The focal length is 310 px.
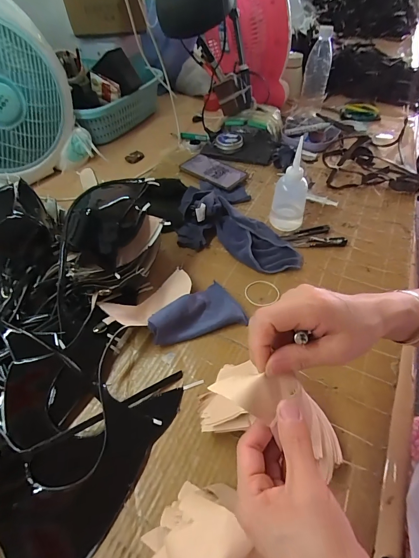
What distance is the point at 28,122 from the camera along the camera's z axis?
0.670 metres

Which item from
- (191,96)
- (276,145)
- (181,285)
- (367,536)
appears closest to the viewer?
(367,536)

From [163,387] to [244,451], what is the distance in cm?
20.8

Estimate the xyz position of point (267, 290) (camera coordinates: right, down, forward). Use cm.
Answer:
(9.8, 1.9, 52.3)

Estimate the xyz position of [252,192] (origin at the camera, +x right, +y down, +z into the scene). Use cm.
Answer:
(9.8, -19.5, 70.1)

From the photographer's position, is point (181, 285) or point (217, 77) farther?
point (217, 77)

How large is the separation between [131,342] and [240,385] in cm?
28.0

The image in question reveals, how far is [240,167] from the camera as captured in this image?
76.7 cm

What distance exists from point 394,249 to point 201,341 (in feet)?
1.305

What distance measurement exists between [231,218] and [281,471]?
438mm

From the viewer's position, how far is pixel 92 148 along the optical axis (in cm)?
79.2

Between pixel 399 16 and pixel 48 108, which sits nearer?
pixel 48 108

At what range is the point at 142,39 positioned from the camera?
2.804 feet

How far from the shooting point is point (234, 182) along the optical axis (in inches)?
28.08

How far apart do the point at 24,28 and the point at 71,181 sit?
31.0 cm

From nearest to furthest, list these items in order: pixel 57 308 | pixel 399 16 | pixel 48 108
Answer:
pixel 57 308 < pixel 48 108 < pixel 399 16

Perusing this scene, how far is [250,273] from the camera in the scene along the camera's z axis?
21.60 inches

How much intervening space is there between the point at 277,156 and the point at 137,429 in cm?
65.1

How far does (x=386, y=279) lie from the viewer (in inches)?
20.68

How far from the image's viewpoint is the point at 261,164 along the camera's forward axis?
2.539ft

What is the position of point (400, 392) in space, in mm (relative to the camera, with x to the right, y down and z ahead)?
(249, 148, 399)

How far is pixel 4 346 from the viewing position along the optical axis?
0.415 metres

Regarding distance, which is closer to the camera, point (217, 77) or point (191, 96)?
point (217, 77)
